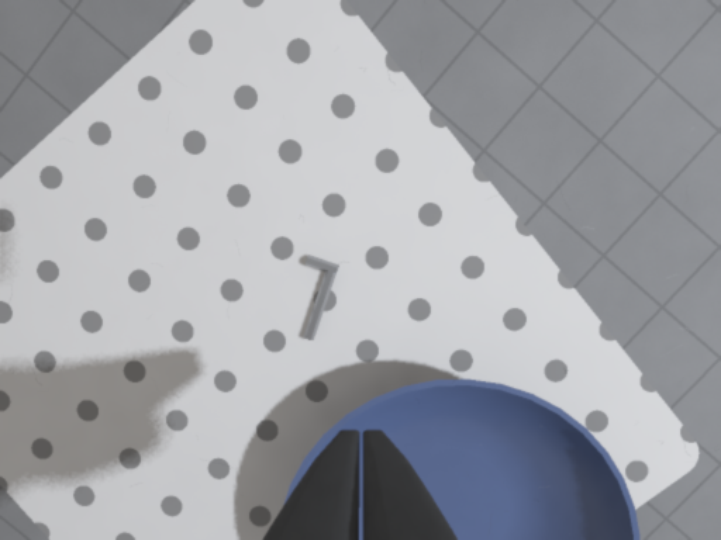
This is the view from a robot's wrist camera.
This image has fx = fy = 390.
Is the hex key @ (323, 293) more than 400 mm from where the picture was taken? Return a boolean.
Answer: False
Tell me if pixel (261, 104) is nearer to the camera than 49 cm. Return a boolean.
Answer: True
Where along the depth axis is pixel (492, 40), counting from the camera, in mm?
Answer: About 207 mm.
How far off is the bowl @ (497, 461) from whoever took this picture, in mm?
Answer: About 220 mm.
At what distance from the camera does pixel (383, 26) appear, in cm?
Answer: About 20.8 cm.
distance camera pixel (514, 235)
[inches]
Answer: About 8.4 in.
